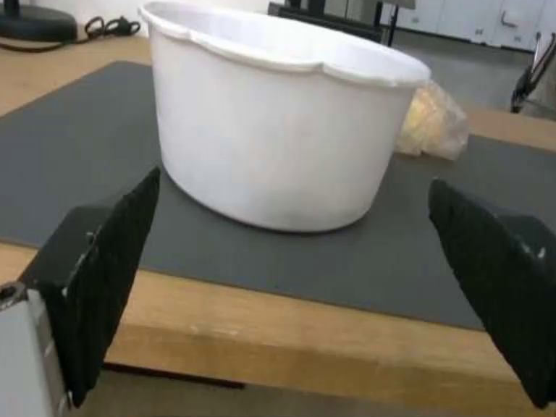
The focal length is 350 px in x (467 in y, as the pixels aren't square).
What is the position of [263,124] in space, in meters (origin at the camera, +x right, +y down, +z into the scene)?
(-0.009, -0.038, 0.210)

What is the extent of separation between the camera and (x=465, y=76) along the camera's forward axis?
10.040 feet

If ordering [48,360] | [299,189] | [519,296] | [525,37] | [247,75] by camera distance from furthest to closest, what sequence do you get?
[525,37]
[299,189]
[247,75]
[519,296]
[48,360]

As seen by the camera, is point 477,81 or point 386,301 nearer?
point 386,301

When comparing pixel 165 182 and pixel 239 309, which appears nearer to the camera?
pixel 239 309

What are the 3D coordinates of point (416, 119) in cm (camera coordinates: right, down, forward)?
(16.0, -7.7, 41.0)

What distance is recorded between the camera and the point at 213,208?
0.831 feet

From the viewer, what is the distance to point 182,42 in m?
0.204

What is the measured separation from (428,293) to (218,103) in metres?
0.167

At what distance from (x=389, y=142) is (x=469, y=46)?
3274 millimetres

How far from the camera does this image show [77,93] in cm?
39.3

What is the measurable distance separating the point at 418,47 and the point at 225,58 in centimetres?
315.3

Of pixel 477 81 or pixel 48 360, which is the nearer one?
pixel 48 360

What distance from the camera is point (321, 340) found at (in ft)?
0.658

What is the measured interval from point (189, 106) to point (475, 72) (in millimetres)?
3439

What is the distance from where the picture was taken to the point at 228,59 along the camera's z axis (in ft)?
0.640

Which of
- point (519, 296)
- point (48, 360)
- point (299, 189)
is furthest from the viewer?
point (299, 189)

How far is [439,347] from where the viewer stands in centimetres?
21.0

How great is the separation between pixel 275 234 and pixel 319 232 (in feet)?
0.117

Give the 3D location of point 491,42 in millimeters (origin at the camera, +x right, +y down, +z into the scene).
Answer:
(1683, -987, 2785)

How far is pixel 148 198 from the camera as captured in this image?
118 millimetres

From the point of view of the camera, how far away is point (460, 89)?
3.084 meters

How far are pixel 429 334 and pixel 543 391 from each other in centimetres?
13.4
